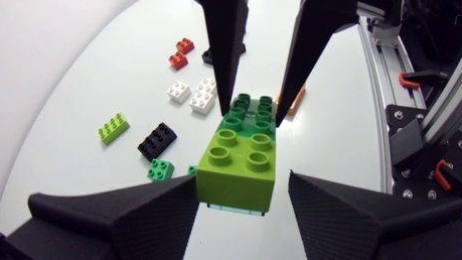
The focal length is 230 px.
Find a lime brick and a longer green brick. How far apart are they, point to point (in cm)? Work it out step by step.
Lime brick: pixel (117, 125), depth ≈ 38.3 cm
Longer green brick: pixel (236, 169), depth ≈ 9.0 cm
Gap across the image ≈ 23.5 cm
Depth gap = 38.3 − 9.0 = 29.3 cm
Straight-line distance = √(gap across the image² + depth gap²) = √(23.5² + 29.3²) = 37.6 cm
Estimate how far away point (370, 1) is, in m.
0.113
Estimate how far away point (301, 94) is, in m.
0.377
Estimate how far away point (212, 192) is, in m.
0.092
